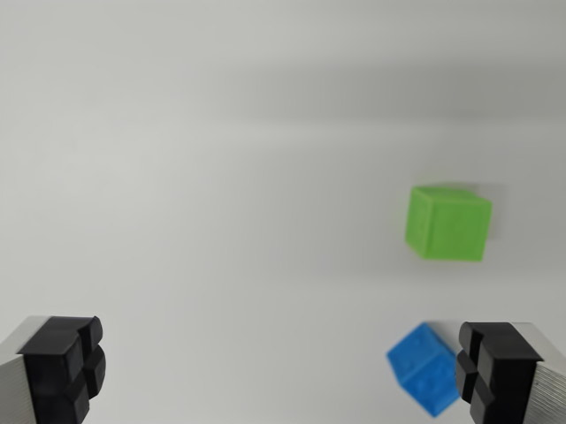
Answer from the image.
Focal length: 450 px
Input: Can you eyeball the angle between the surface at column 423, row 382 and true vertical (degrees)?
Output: ~90 deg
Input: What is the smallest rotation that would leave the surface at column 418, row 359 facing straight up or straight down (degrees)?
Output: ~87 deg
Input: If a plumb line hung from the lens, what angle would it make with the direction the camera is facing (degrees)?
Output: ~13 deg
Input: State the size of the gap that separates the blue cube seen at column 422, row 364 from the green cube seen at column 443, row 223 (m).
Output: ~0.083 m
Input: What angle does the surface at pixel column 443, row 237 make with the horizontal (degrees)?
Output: ~1 deg
